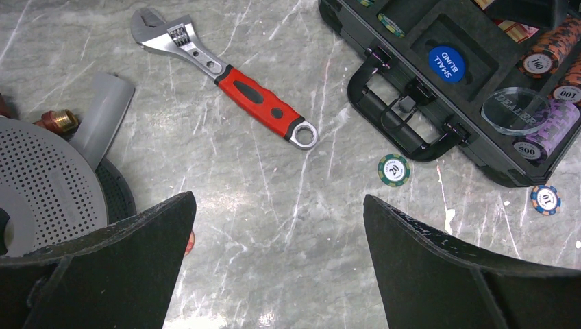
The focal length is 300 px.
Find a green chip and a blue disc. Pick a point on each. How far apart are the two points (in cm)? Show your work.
Green chip: at (394, 166), depth ≈ 35.5 cm
Blue disc: at (447, 61), depth ≈ 34.9 cm
Offset across the image ≈ 13.9 cm
Depth offset = 35.5 − 34.9 = 0.6 cm
Total distance = √(offset across the image² + depth offset²) = √(13.9² + 0.6²) = 13.9 cm
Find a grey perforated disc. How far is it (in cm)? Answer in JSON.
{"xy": [51, 192], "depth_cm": 24.7}
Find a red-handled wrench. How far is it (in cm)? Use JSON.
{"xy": [170, 39], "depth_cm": 33.6}
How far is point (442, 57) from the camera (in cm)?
34.9
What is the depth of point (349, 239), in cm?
33.7
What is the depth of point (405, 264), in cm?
9.5
